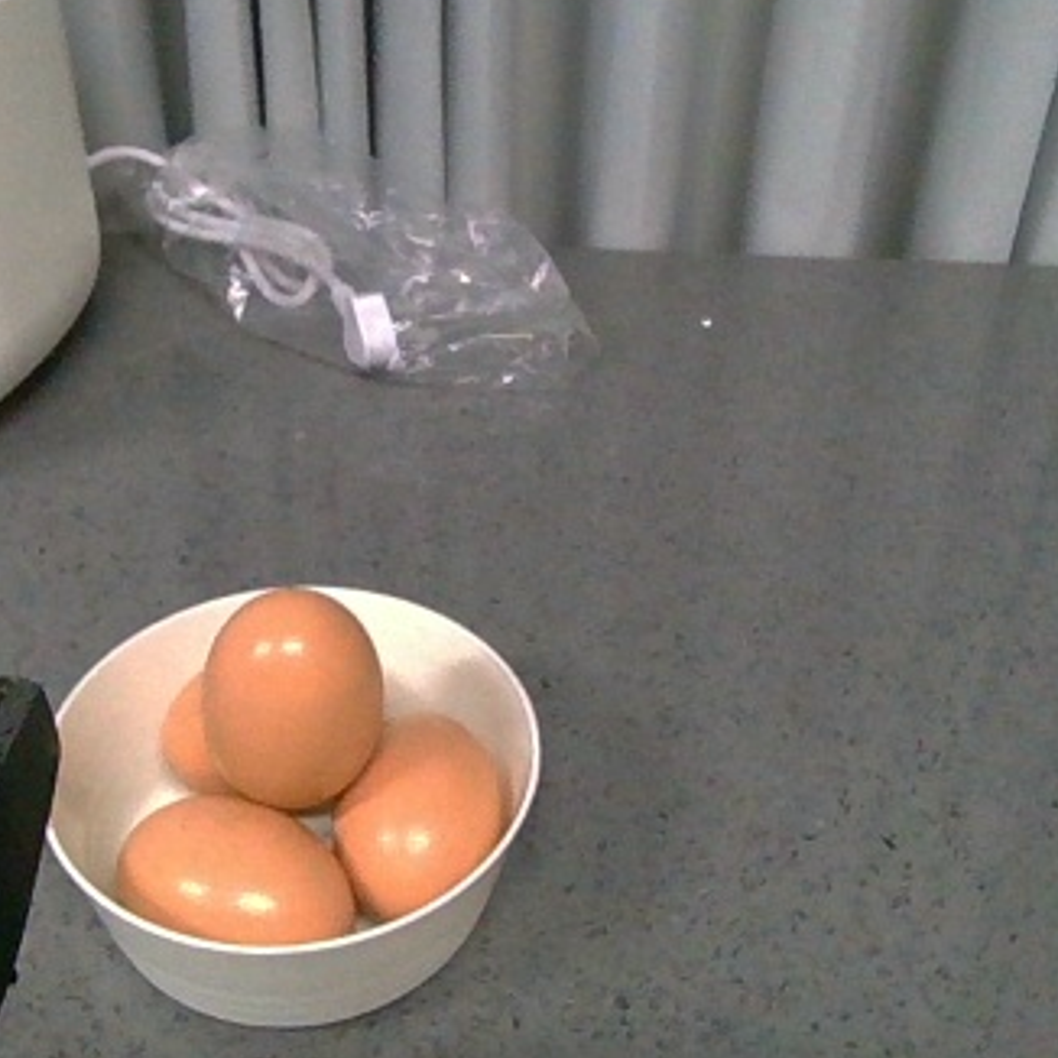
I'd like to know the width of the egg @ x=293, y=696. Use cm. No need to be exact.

It's about 4 cm across.

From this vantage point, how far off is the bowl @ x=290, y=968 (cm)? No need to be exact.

About 27 cm from the camera.

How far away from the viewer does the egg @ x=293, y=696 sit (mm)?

Somewhere near 297 mm.

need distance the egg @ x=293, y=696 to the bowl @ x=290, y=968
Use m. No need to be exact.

Approximately 0.06 m.

